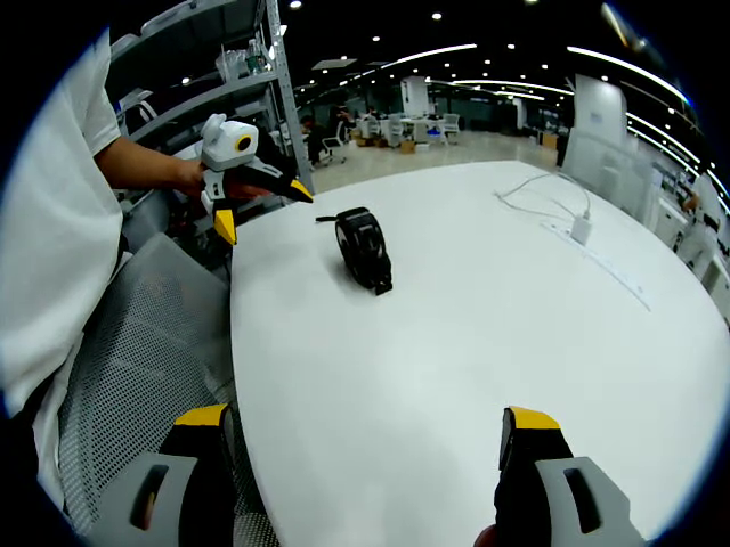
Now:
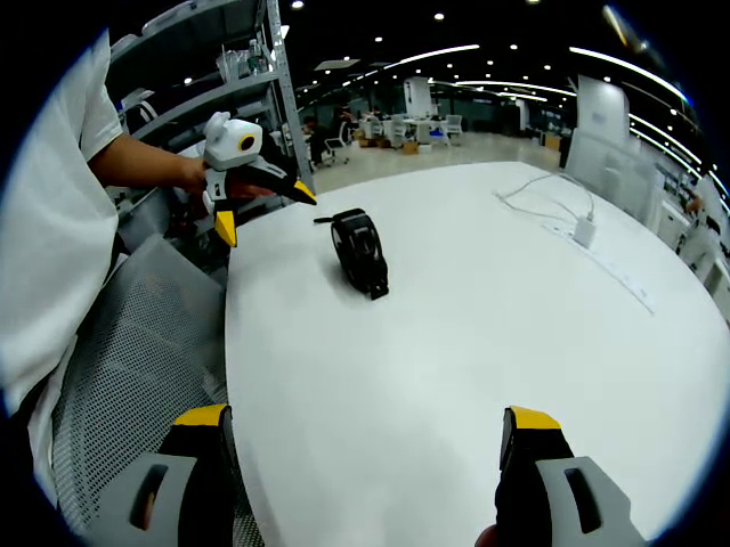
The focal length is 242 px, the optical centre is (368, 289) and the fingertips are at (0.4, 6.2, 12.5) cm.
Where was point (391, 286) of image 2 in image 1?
[395, 282]
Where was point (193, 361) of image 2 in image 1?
[197, 359]
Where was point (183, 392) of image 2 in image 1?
[188, 390]
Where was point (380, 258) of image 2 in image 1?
[384, 255]
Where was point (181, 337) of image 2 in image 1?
[186, 335]
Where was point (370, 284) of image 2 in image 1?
[374, 280]
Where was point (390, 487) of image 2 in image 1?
[388, 487]
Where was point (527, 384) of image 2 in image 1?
[526, 383]
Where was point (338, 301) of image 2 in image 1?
[342, 297]
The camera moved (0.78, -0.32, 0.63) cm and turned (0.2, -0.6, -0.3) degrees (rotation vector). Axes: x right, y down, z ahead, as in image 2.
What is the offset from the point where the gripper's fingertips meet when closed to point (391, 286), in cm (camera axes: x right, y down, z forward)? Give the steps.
Match in image 1: (395, 282)
Lens distortion: small
Corrected for the turn = (395, 282) rotated by (-0.2, 0.6, 0.3) degrees = (398, 283)
Shift in x = 398 − 391 = 7 px, too small to triangulate
Depth ≈ 29.7 cm
Right of the camera = (x − centre x) × depth / focal length = (391 − 368) × 29.7 / 242 = 2.8 cm
Down from the camera = (y − centre y) × depth / focal length = (286 − 289) × 29.7 / 242 = -0.4 cm
From the fingertips = (right, down, depth) − fingertips = (2.8, -0.4, 29.7) − (0.4, 6.2, 12.5) = (2.4, -6.6, 17.2) cm
If I closed now, would that point be between the fingertips? no
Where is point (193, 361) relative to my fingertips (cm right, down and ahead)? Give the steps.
Match in image 1: (197, 359)
Lens distortion: too large to triangulate
Depth ≈ 22.7 cm
Right of the camera ≈ -21.1 cm
Down from the camera ≈ 8.7 cm
From the fingertips = (right, down, depth) − fingertips = (-21.1, 8.7, 22.7) − (0.4, 6.2, 12.5) = (-21.5, 2.5, 10.2) cm
If I closed now, would that point be between the fingertips? no
